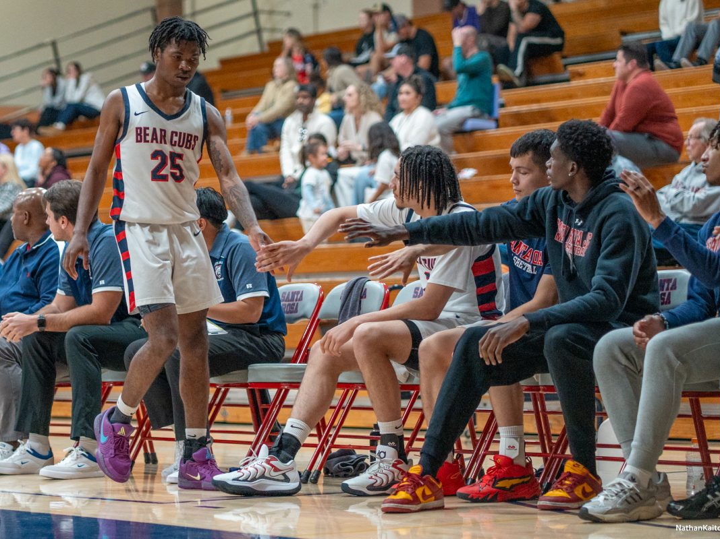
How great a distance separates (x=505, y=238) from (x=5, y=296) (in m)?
3.62

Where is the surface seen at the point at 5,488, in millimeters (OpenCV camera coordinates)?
(-1372, 846, 7662)

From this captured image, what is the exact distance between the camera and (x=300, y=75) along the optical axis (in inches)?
814

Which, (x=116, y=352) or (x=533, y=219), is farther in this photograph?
(x=116, y=352)

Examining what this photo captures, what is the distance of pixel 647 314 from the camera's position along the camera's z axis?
6539mm

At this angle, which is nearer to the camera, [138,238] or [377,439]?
[138,238]

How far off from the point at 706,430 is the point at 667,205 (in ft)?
4.34

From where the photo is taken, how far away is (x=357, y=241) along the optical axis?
14.3 m

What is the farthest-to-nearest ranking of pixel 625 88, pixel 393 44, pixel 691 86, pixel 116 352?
1. pixel 393 44
2. pixel 691 86
3. pixel 625 88
4. pixel 116 352

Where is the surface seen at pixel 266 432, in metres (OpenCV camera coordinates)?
(-0.39, 0.67, 8.15)

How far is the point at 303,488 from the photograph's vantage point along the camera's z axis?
7546 millimetres

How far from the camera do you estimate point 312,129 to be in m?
17.3

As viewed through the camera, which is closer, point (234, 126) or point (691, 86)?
point (691, 86)

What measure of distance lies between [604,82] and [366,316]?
9.21 meters

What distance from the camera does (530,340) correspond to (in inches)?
250

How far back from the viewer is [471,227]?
6.67m

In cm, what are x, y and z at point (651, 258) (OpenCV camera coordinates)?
(96, -4, 650)

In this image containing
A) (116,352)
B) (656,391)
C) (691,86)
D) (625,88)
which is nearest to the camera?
(656,391)

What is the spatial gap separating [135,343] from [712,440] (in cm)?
322

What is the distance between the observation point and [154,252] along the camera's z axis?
7.12 m

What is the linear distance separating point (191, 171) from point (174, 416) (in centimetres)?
135

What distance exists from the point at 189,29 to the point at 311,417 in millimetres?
1472

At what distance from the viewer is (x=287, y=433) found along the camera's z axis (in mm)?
7001
